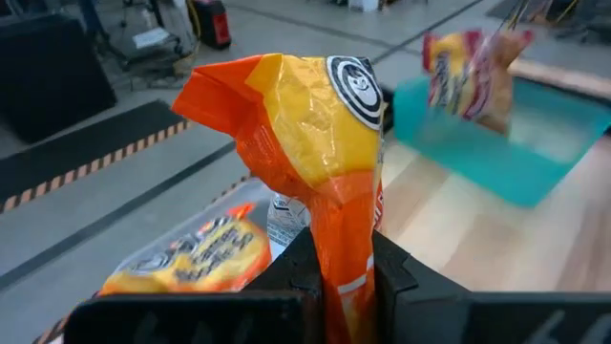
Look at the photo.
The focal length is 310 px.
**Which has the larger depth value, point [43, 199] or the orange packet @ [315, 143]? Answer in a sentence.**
I think point [43, 199].

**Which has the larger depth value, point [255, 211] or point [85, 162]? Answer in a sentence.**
I think point [85, 162].

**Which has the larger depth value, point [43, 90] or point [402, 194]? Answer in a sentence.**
I think point [43, 90].

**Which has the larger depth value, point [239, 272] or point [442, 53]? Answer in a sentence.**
I think point [442, 53].

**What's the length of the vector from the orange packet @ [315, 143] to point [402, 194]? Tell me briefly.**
265 mm or so.

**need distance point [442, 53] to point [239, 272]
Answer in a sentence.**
They're about 311 mm apart.

